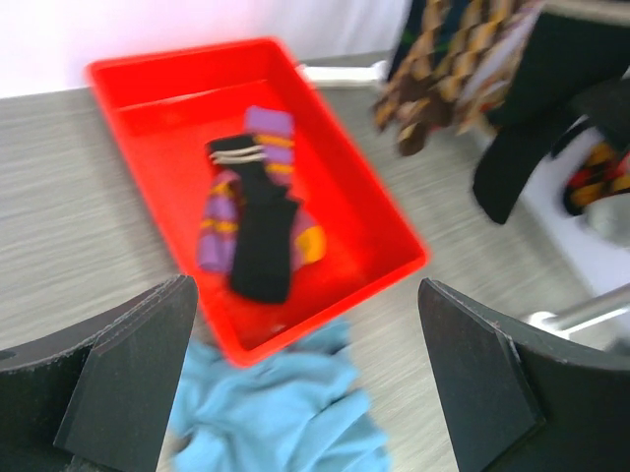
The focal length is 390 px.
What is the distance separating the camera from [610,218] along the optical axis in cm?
52.1

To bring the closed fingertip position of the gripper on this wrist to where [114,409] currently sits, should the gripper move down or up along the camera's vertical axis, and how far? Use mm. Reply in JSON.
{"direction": "down", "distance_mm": 21}

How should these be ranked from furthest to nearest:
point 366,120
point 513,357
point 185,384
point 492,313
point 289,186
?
point 366,120 → point 289,186 → point 185,384 → point 492,313 → point 513,357

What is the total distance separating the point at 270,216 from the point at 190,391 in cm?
22.7

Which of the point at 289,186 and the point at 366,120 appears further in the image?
the point at 366,120

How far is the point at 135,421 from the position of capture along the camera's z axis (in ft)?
0.319

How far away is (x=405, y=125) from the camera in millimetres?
512

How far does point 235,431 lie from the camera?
1.307ft

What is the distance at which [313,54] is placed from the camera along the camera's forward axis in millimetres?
735

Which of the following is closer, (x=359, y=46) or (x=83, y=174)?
(x=83, y=174)

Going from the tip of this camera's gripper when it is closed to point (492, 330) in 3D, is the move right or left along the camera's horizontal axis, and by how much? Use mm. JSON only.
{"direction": "right", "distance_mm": 45}

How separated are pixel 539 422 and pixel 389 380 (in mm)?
458

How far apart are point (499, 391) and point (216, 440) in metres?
0.372

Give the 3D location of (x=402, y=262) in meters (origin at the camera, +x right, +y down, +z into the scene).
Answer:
(0.122, 0.034, 0.547)

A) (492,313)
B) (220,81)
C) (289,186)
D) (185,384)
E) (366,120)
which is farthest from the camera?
(366,120)

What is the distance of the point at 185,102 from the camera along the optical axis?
0.604 meters

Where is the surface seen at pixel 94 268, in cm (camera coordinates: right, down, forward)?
(-26.3, 3.7, 45.7)

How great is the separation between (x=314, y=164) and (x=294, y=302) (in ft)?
0.770

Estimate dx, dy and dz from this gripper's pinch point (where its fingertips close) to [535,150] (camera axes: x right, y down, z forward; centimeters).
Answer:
(20.6, -9.9, 20.5)

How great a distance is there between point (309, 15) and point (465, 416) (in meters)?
0.692

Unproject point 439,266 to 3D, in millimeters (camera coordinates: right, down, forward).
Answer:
(195, 46, 610)

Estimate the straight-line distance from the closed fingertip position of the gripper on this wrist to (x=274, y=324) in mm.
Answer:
351

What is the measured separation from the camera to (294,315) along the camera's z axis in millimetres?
499

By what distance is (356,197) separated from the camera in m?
0.583

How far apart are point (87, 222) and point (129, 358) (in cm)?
45.6

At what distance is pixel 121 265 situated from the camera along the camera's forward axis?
467mm

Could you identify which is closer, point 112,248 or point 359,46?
point 112,248
